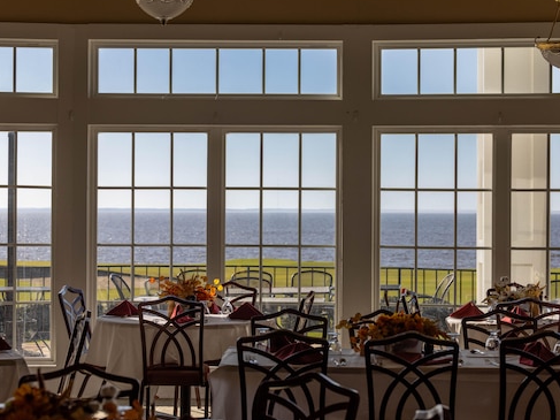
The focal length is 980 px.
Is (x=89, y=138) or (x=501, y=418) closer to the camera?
(x=501, y=418)

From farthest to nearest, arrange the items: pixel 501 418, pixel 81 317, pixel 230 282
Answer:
pixel 230 282 → pixel 81 317 → pixel 501 418

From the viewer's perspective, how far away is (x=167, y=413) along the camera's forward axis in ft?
27.9

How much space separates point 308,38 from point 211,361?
3266 millimetres

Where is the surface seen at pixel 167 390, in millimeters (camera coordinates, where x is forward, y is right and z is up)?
(9226, -1056, -1692)

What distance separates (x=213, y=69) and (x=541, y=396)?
5021 millimetres

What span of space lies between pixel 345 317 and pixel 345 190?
1175 millimetres

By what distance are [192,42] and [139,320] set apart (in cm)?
316

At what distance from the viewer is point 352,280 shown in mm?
9152

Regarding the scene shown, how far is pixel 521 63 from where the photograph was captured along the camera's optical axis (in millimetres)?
9197

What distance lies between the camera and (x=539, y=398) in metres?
5.38

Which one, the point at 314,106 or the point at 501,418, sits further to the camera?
the point at 314,106

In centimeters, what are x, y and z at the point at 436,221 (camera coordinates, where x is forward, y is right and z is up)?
(950, 151, -11)

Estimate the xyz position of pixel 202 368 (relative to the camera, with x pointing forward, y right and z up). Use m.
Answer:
(7.33, -0.57, -1.18)

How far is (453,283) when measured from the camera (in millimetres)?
9271

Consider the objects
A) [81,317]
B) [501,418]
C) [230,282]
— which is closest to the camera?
[501,418]

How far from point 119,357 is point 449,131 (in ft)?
12.4

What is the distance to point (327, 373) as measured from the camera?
17.6ft

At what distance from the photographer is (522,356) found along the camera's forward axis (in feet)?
17.0

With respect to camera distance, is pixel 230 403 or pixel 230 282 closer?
pixel 230 403

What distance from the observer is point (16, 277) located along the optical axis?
30.4ft

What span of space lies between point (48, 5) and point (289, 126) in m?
2.52

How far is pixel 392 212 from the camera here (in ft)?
30.6
